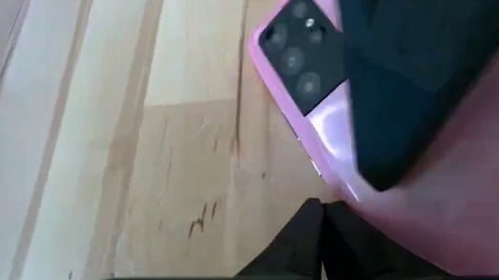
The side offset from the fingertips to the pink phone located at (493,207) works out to 5 centimeters right.
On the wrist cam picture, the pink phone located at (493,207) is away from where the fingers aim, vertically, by 1 centimeter up.
